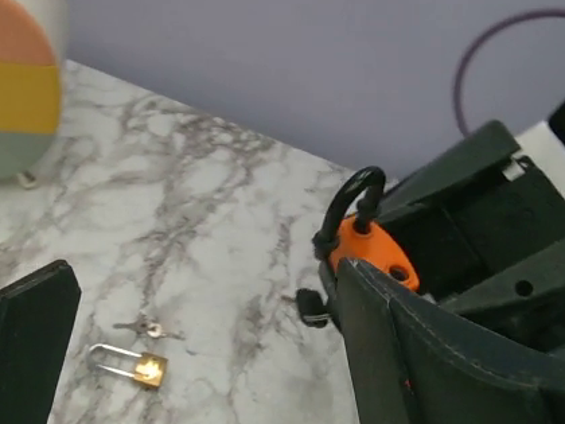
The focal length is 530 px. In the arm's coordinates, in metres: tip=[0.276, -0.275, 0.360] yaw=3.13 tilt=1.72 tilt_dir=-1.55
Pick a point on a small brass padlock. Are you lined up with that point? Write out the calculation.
Small brass padlock: pixel (149, 372)
Where the gripper would land if lowered straight down: below the image
Offset right in the image ≈ 0.002 m
Offset up in the image ≈ 0.162 m
Image right, in the arm's axes = (cos(yaw), sin(yaw)) = (cos(3.13), sin(3.13)) = (-1.000, 0.012)
Image up, in the arm's axes = (-sin(yaw), cos(yaw)) = (-0.012, -1.000)
Move = offset right × image right + offset up × image up = 0.002 × (-1.000, 0.012) + 0.162 × (-0.012, -1.000) = (-0.004, -0.162) m
Target = tip + move = (0.276, -0.275) + (-0.004, -0.162) = (0.272, -0.437) m
Length of the move = √((-0.004)² + (-0.162)²) = 0.162 m
Lined up (within 0.02 m)? 0.162 ≥ 0.02, so no
